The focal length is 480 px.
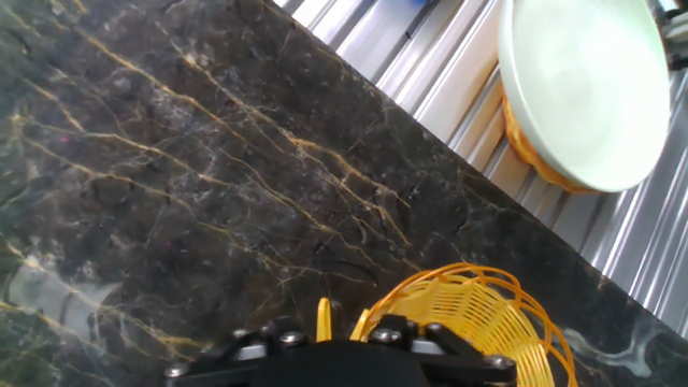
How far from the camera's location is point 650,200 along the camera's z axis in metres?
0.477

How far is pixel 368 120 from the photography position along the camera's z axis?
0.349 metres

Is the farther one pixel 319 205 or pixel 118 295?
pixel 319 205

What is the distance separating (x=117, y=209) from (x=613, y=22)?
1.346ft

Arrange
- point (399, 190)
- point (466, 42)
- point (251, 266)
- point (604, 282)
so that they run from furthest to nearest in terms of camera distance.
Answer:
point (604, 282)
point (466, 42)
point (399, 190)
point (251, 266)

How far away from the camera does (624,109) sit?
1.340ft

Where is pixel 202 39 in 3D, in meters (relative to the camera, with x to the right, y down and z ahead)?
(-0.090, -0.094, 0.305)

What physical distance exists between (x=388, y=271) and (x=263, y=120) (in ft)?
0.445

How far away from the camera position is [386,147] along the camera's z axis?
1.159 ft

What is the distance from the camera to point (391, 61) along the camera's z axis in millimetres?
366

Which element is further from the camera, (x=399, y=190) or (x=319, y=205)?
(x=399, y=190)

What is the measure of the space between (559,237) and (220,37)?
0.317 meters

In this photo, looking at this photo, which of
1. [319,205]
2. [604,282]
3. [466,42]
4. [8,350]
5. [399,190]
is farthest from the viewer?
[604,282]

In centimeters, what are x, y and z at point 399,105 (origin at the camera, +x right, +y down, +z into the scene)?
(3.9, -6.2, 36.4)

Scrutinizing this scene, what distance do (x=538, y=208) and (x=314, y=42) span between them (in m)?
0.232

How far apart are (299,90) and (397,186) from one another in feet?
0.321

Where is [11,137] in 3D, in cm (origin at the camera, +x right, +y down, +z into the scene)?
(-17.7, -2.7, 25.7)

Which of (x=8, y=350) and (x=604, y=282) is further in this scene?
(x=604, y=282)

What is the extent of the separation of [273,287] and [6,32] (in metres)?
0.206

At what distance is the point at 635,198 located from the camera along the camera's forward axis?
18.44 inches

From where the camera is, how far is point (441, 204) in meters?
0.370

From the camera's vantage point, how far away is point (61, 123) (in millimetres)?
268

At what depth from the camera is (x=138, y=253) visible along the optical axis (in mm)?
278
